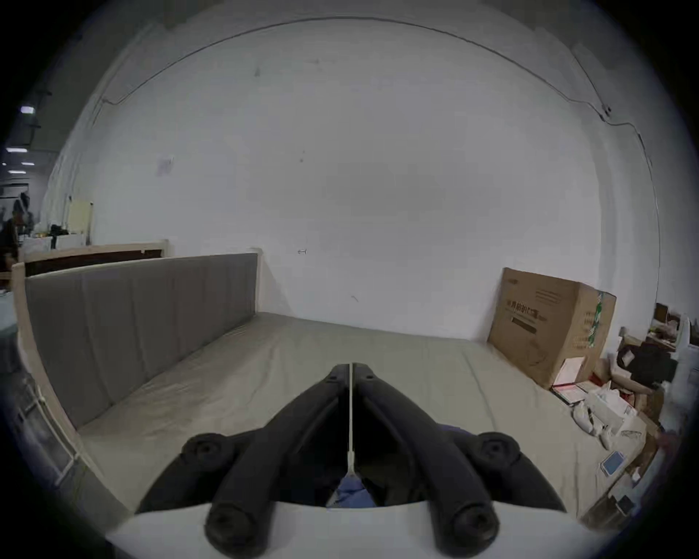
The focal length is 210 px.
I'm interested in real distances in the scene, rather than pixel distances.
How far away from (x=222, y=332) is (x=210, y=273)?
0.284m

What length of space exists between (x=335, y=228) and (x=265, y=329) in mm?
651

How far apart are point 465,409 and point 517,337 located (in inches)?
26.68

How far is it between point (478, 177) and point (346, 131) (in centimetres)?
85.2

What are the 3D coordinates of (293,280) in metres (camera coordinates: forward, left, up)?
(1.180, 0.327, 0.001)

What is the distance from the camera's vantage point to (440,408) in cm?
53.1

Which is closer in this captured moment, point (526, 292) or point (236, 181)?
point (526, 292)

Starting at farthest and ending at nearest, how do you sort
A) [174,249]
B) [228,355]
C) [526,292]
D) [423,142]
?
[174,249]
[423,142]
[526,292]
[228,355]

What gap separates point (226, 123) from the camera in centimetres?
104.5

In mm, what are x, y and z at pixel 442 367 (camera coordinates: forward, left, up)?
(798, -404, -378)

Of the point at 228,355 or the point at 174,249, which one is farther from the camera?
the point at 174,249

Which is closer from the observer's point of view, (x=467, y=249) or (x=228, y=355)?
(x=228, y=355)

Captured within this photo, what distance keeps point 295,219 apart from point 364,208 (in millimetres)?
397

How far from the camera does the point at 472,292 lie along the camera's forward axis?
1.134 meters

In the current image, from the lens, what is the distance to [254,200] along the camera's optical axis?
1.122 metres

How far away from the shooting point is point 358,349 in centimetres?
90.3

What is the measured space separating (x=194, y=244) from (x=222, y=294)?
0.729 m

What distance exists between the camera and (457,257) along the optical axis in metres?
1.107

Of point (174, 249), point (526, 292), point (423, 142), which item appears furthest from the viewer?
point (174, 249)

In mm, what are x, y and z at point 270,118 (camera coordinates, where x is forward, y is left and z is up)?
(1032, 526, 1076)

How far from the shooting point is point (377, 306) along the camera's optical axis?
3.848 feet

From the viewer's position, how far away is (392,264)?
1133mm

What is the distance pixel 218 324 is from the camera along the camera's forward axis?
77.8 cm
